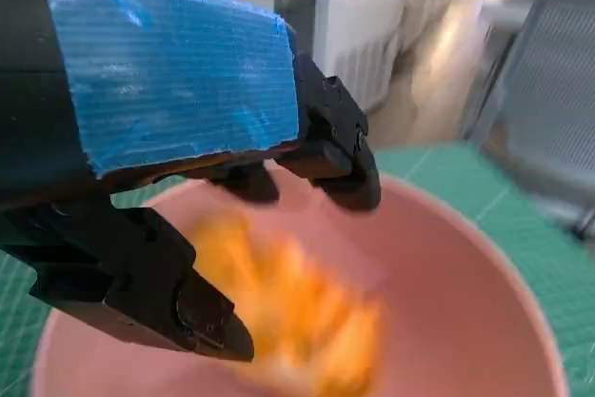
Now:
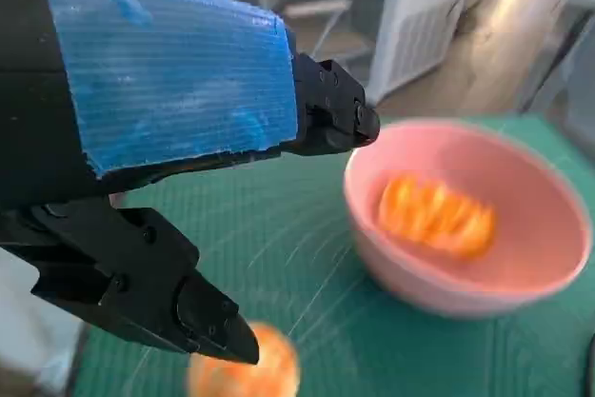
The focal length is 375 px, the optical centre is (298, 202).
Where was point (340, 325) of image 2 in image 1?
out of view
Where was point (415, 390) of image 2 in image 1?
out of view
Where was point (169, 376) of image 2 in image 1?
out of view
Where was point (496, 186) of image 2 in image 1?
[395, 248]
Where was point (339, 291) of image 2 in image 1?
out of view
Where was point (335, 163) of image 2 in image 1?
hidden
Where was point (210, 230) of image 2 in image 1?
out of view
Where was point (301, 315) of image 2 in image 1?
out of view
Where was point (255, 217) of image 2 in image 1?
[18, 329]
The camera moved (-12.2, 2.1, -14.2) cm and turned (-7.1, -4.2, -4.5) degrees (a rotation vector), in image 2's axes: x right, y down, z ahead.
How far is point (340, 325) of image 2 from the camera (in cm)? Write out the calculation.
In image 1: out of view, so can't triangulate
Depth by eye ≈ 32.2 cm
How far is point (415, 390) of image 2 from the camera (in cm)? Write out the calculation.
In image 1: out of view, so can't triangulate
Depth by eye ≈ 28.8 cm
